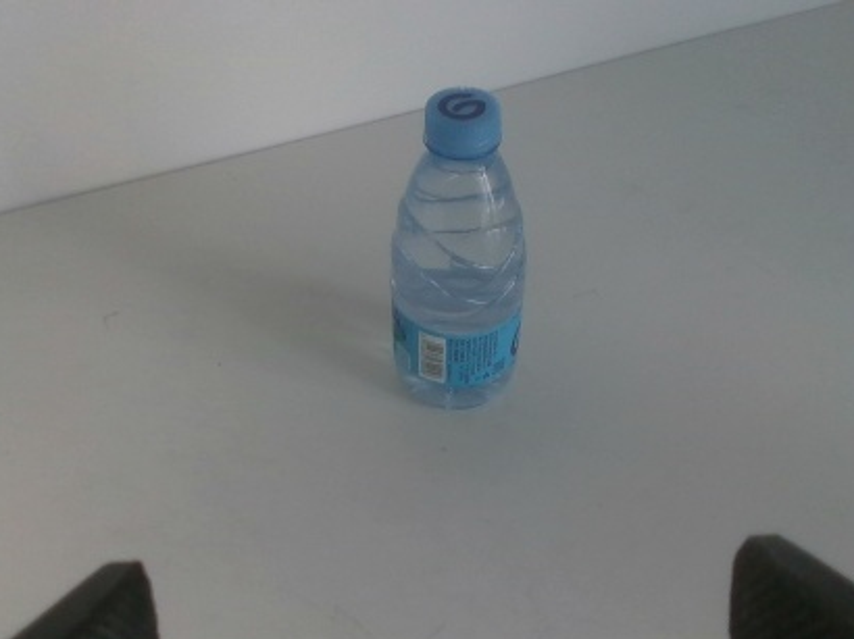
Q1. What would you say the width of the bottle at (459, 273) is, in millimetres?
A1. 62

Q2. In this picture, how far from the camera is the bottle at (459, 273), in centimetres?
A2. 41.3

